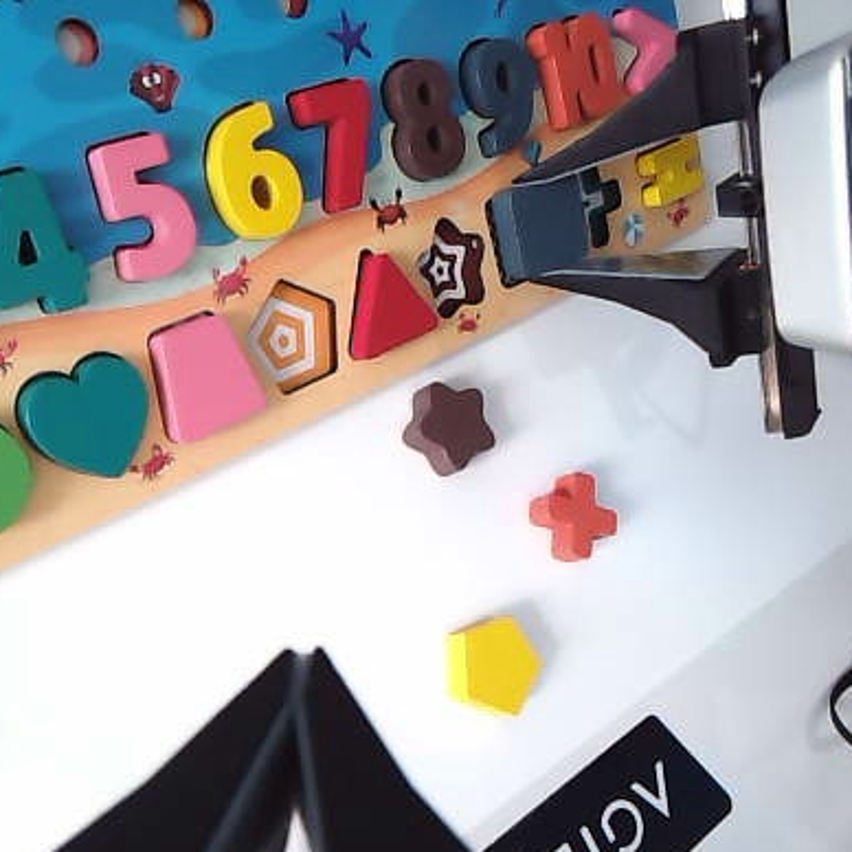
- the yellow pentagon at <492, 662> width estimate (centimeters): 3.4
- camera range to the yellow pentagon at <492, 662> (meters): 0.331
